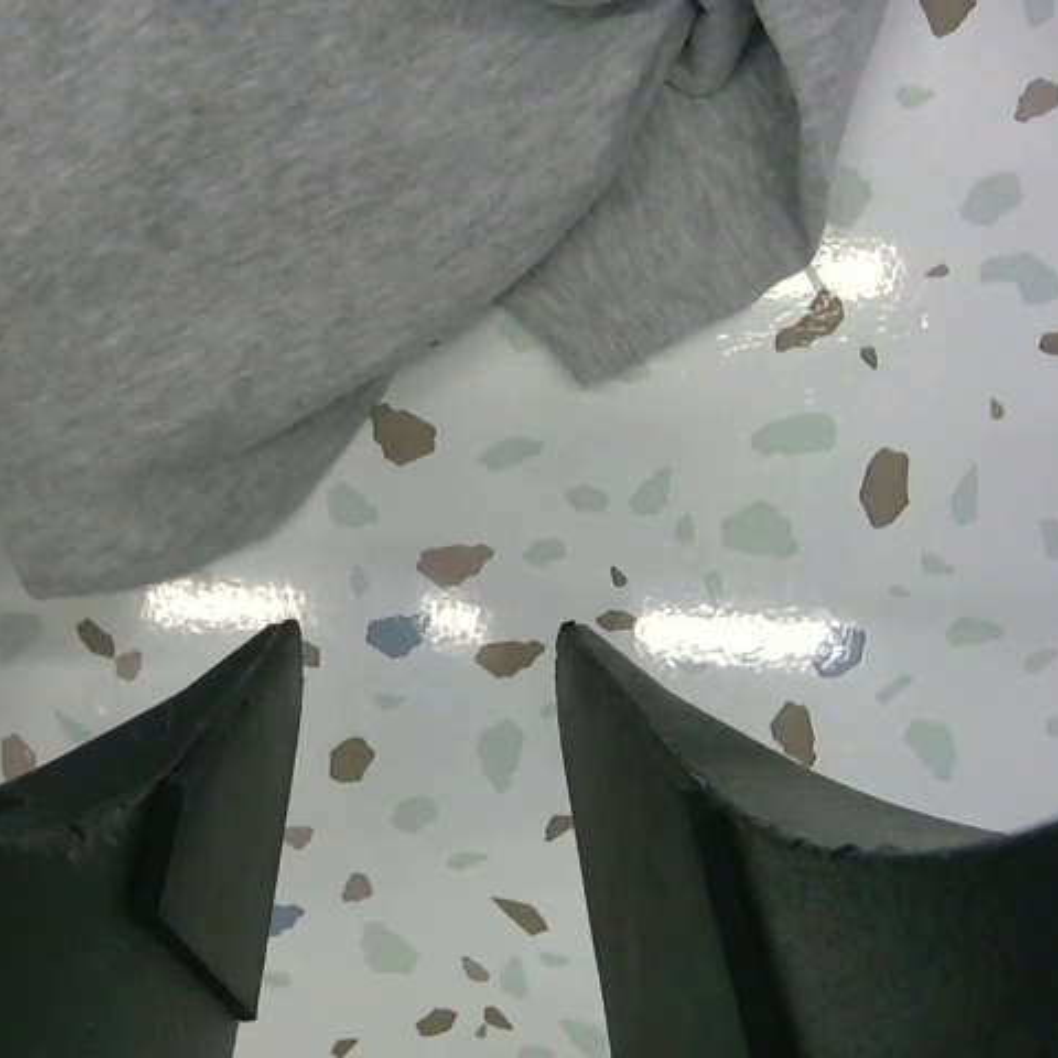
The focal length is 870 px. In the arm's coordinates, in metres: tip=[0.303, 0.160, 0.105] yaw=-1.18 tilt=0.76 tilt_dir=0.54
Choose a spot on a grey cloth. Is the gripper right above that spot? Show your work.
Grey cloth: at (139, 243)
Spot straight below the gripper: (475, 565)
Offset right in the image ≈ -0.078 m
Offset up in the image ≈ 0.081 m
Image right, in the arm's axes = (cos(yaw), sin(yaw)) = (cos(-1.18), sin(-1.18)) = (0.381, -0.925)
Image up, in the arm's axes = (-sin(yaw), cos(yaw)) = (0.925, 0.381)
Move = offset right × image right + offset up × image up = -0.078 × (0.381, -0.925) + 0.081 × (0.925, 0.381) = (0.045, 0.103) m
Target = tip + move = (0.303, 0.160) + (0.045, 0.103) = (0.348, 0.263) m
Length of the move = √(0.045² + 0.103²) = 0.112 m
Lined up (within 0.02 m)? 0.112 ≥ 0.02, so no
